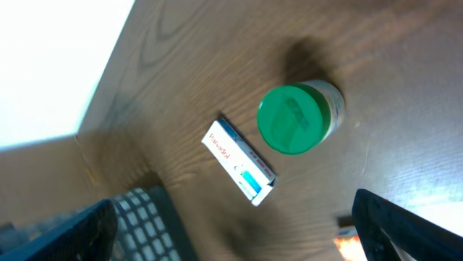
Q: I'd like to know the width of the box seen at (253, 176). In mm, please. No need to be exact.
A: 52 millimetres
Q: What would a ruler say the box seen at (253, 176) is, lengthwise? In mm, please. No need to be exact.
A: 129 millimetres
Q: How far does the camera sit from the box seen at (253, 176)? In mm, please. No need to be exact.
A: 330 millimetres
